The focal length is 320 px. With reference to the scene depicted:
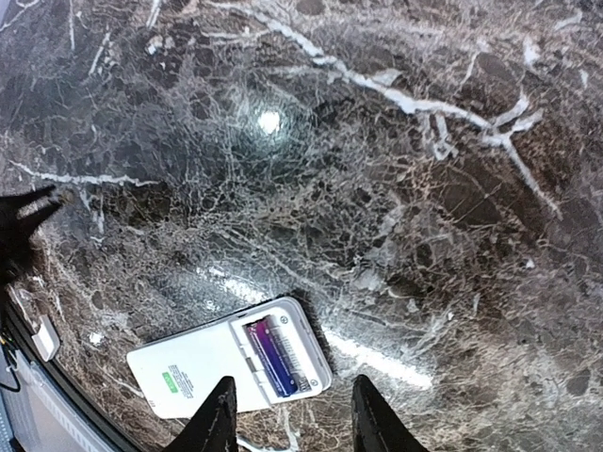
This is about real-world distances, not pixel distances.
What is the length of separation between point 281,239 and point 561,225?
13.8cm

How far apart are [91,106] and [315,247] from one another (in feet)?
0.684

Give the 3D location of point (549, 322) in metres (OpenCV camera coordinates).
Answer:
(0.124, 0.046, 0.116)

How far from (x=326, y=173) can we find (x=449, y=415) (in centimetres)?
14.2

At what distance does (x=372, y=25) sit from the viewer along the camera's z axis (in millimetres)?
135

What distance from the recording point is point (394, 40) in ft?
0.433

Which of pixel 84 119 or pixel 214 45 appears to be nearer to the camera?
pixel 214 45

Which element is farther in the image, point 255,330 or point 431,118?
point 255,330

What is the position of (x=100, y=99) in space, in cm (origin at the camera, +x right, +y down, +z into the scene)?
(-14.9, -9.9, 20.7)

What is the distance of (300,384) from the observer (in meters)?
0.154

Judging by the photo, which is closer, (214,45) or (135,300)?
(214,45)

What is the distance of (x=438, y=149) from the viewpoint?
13.1 cm

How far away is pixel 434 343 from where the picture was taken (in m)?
0.138

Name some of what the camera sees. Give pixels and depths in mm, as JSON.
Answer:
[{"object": "dark bluish battery", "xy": [276, 355], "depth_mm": 154}, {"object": "remote", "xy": [203, 363], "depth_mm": 167}]

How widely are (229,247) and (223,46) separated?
116mm

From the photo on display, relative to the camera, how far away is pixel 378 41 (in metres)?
0.135

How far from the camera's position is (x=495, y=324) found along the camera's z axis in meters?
0.127

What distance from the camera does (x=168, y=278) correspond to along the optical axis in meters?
0.192
